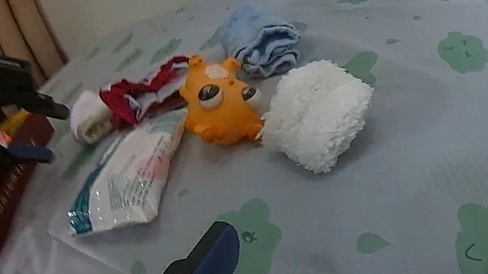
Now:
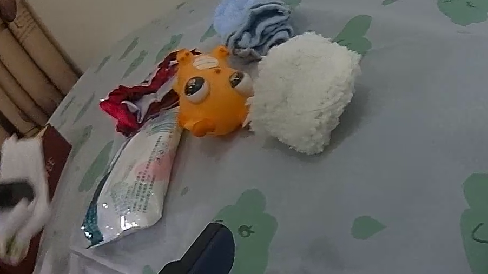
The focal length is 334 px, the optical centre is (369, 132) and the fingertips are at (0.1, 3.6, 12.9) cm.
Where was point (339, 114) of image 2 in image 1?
[351, 139]
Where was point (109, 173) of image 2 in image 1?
[103, 165]
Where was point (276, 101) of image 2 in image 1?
[291, 119]
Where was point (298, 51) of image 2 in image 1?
[319, 76]
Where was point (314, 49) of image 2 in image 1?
[332, 76]
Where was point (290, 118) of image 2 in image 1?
[304, 136]
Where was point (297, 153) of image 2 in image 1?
[304, 170]
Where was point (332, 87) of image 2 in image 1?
[349, 114]
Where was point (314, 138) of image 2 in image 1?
[325, 158]
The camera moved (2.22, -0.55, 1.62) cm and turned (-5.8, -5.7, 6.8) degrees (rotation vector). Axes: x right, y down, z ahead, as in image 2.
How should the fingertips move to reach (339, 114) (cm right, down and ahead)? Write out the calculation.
In image 1: (351, 139)
Lens distortion: small
With the camera's turn undone = (351, 139) rotated by (5.8, 5.7, -6.8) degrees = (383, 105)
Shift in x = 383 − 339 = 44 px
Pixels from centre = 383 − 369 = 14 px
Depth = (focal length × move right − pixels from centre × move ahead) / shift = (334 × 2.22 − 14 × 1.62) / 44 = (741.48 − 22.68) / 44 = 718.8 / 44 = 16.3 cm
Right of the camera = (x − centre x) × depth / focal length = (339 − 369) × 16.3 / 334 = -1.5 cm
Down from the camera = (y − centre y) × depth / focal length = (114 − 132) × 16.3 / 334 = -0.9 cm
Offset = (right, down, depth) − fingertips = (-1.5, -0.9, 16.3) − (0.1, 3.6, 12.9) = (-1.6, -4.5, 3.4) cm
Between the fingers? no
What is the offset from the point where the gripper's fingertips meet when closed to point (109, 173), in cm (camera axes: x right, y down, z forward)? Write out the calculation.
In image 1: (103, 165)
Lens distortion: too large to triangulate
Depth ≈ 19.8 cm
Right of the camera ≈ -20.1 cm
Down from the camera ≈ 3.2 cm
Offset = (right, down, depth) − fingertips = (-20.1, 3.2, 19.8) − (0.1, 3.6, 12.9) = (-20.2, -0.4, 6.9) cm
Between the fingers? no
